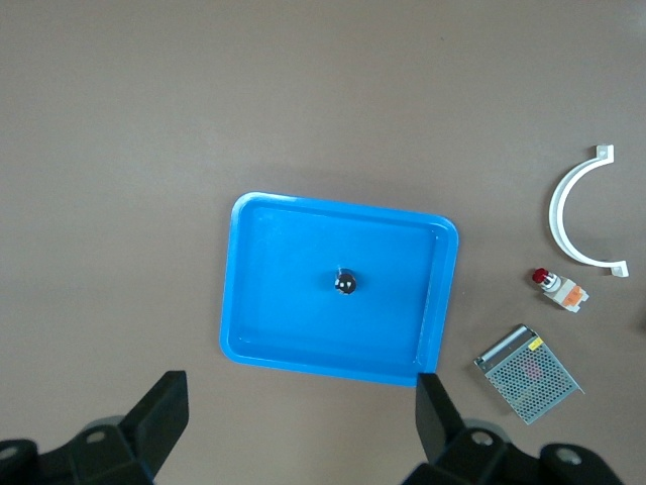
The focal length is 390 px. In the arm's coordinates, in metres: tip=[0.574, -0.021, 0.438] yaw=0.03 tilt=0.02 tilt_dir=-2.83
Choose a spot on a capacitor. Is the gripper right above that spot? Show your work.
Capacitor: at (345, 283)
Spot straight below the gripper: (324, 260)
Error right in the picture ≈ 0.030 m
Error up in the picture ≈ -0.027 m
Picture right, in the arm's axes = (cos(yaw), sin(yaw)) = (cos(0.03), sin(0.03)) = (1.000, 0.030)
Picture up, in the arm's axes = (-sin(yaw), cos(yaw)) = (-0.030, 1.000)
Move = error right × picture right + error up × picture up = 0.030 × (1.000, 0.030) + (-0.027) × (-0.030, 1.000) = (0.031, -0.026) m
Goal = tip + move = (0.574, -0.021) + (0.031, -0.026) = (0.605, -0.047) m
Distance to move = √(0.031² + (-0.026)²) = 0.040 m
Lined up (within 0.02 m)? 0.040 ≥ 0.02, so no
